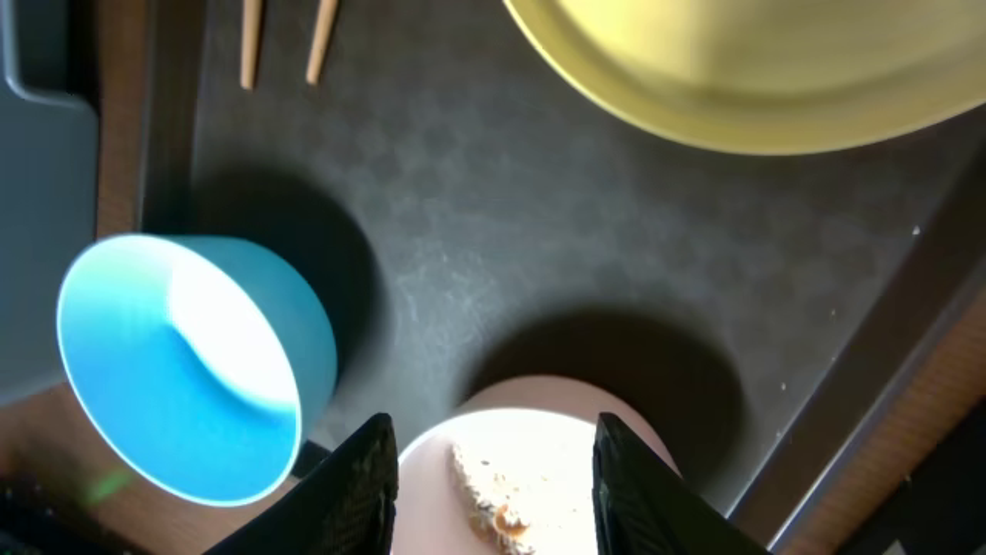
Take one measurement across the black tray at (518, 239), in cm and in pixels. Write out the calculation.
Real size ≈ 32.3 cm
Edge pixels: (144, 166), (935, 337)
Apparent size = √((935 − 144)² + (337 − 166)²) = 809 px
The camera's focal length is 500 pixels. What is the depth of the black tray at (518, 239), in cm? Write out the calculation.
Distance from the camera = focal length × real size / apparent size = 500 × 32.3 / 809 = 20.0 cm
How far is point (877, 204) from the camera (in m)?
0.159
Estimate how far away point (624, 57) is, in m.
0.163
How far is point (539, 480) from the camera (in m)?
0.209
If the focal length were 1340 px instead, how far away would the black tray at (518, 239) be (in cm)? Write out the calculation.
Distance from the camera = focal length × real size / apparent size = 1340 × 32.3 / 809 = 53.5 cm
